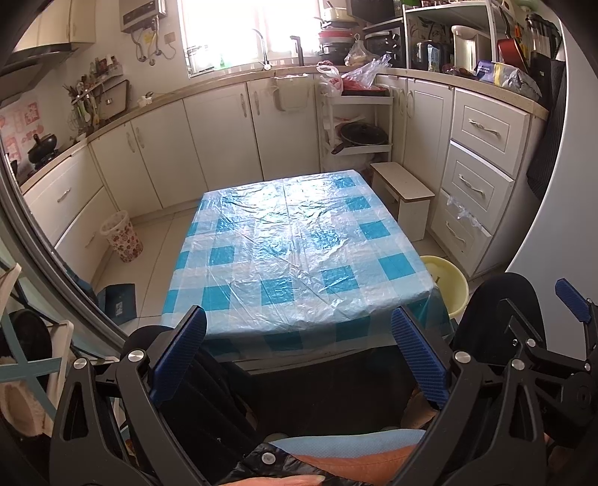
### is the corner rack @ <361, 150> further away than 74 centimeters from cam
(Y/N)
Y

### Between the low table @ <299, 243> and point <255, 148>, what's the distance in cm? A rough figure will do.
The distance from the low table @ <299, 243> to point <255, 148> is 99 centimeters.

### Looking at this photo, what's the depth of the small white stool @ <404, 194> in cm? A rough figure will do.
The camera is separated from the small white stool @ <404, 194> by 88 centimeters.

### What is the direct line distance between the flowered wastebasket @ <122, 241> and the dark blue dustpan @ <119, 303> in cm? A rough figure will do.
The segment joining the flowered wastebasket @ <122, 241> and the dark blue dustpan @ <119, 303> has a length of 37 centimeters.

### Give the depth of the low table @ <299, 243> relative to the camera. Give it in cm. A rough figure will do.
The low table @ <299, 243> has a depth from the camera of 48 centimeters.

